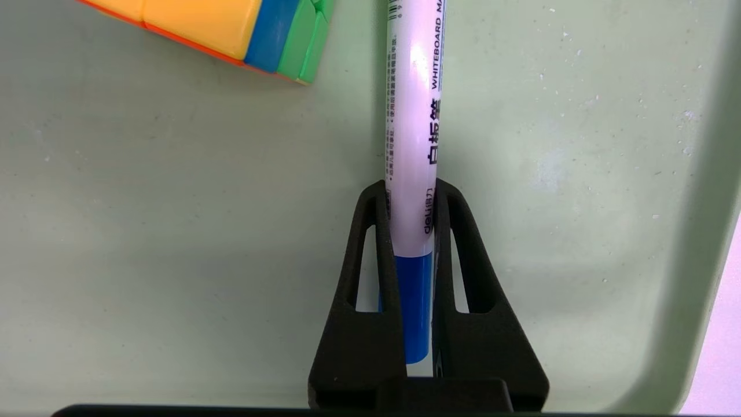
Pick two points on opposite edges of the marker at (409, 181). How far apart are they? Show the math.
Actual size ≈ 1.4 cm
Edge pixels: (385, 181), (435, 182)
Apparent size = √((435 - 385)² + (182 - 181)²) = 50 px
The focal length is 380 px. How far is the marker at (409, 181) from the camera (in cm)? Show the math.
Distance = focal length × actual size / apparent size = 380 × 1.4 / 50 = 10.6 cm
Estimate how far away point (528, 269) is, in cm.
13.4
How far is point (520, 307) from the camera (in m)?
0.138
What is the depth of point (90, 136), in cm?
12.1
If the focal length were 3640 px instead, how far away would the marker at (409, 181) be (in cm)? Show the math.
Distance = focal length × actual size / apparent size = 3640 × 1.4 / 50 = 101.9 cm
